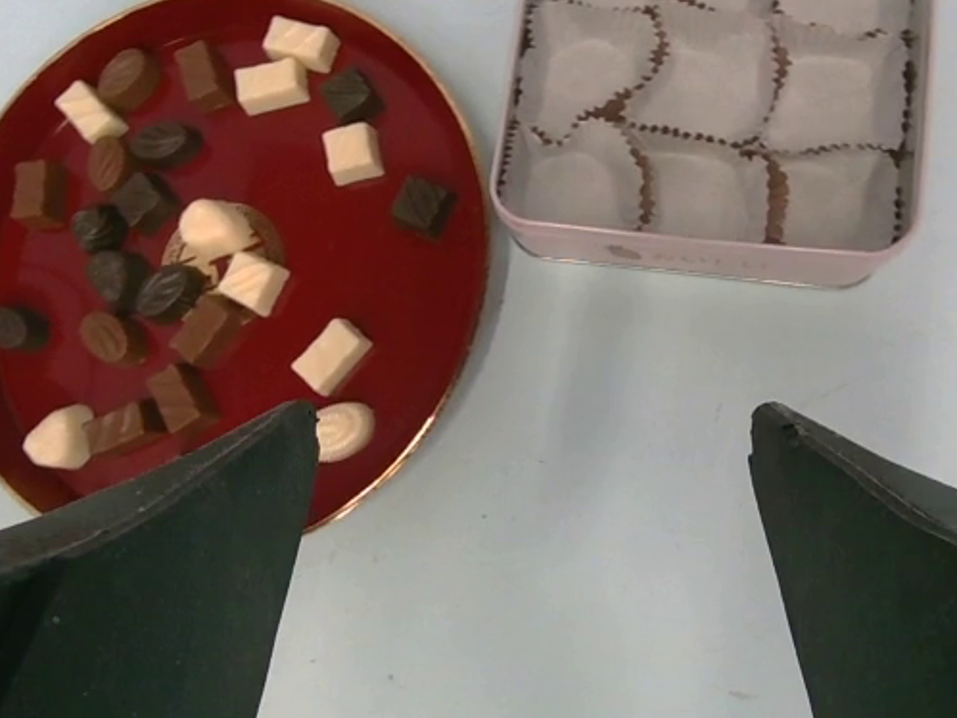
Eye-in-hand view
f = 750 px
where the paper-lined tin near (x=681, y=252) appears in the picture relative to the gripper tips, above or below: Above
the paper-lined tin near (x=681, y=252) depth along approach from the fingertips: 6 inches
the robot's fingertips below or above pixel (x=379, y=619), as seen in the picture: Above
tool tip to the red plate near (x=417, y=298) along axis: 7 inches
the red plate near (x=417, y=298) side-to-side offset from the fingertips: Left 2 inches
